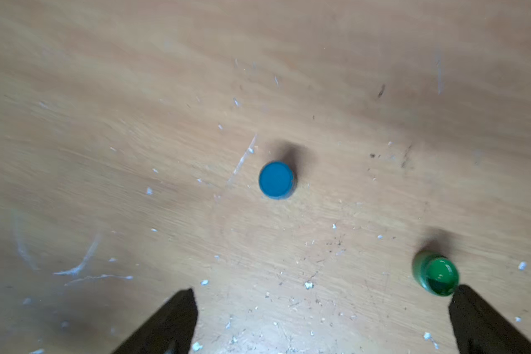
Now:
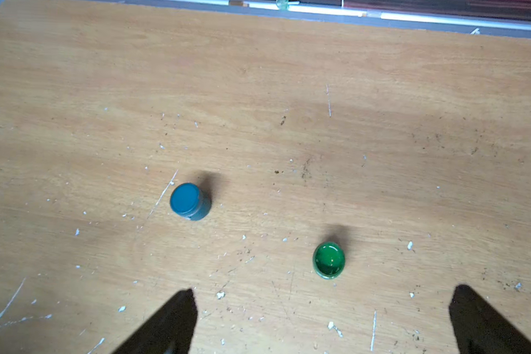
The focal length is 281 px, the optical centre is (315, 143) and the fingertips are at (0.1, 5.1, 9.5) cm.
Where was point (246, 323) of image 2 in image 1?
[336, 318]
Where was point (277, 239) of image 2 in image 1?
[371, 234]
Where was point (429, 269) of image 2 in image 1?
out of view
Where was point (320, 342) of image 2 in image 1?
[415, 351]
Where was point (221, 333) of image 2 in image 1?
[310, 324]
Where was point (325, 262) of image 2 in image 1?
[433, 276]
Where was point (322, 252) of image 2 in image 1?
[431, 266]
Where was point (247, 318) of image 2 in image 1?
[337, 313]
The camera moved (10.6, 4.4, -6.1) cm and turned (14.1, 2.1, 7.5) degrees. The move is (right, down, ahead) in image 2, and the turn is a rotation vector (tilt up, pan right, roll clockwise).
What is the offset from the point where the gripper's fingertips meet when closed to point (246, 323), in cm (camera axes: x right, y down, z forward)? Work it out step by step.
Same point in image 1: (336, 318)
Lens distortion: small
Without the rotation = (336, 318) rotated by (-14.1, -2.1, -7.5) degrees = (362, 428)
Shift in x = 362 - 246 = 116 px
Pixels from centre = 362 - 315 = 47 px
Depth = (focal length · move right - pixels from centre · move ahead) / shift = (281 · 10.6 - 47 · (-6.1)) / 116 = (2978.6 - (-286.7)) / 116 = 3265.3 / 116 = 28.1 cm
Right of the camera ≈ -7.0 cm
Down from the camera ≈ 16.8 cm
Offset = (right, down, depth) - fingertips = (-7.0, 16.8, 28.1) - (0.1, 5.1, 9.5) = (-7.1, 11.7, 18.6) cm
Would the fingertips close on that exact spot? no
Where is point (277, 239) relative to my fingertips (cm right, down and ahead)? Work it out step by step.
Same point in image 1: (371, 234)
Lens distortion: small
Without the rotation = (371, 234) rotated by (-14.1, -2.1, -7.5) degrees = (384, 309)
Shift in x = 384 - 277 = 107 px
Pixels from centre = 384 - 315 = 69 px
Depth = (focal length · move right - pixels from centre · move ahead) / shift = (281 · 10.6 - 69 · (-6.1)) / 107 = (2978.6 - (-420.9)) / 107 = 3399.5 / 107 = 31.8 cm
Right of the camera ≈ -4.3 cm
Down from the camera ≈ 10.2 cm
Offset = (right, down, depth) - fingertips = (-4.3, 10.2, 31.8) - (0.1, 5.1, 9.5) = (-4.4, 5.1, 22.3) cm
Would the fingertips close on that exact spot? no
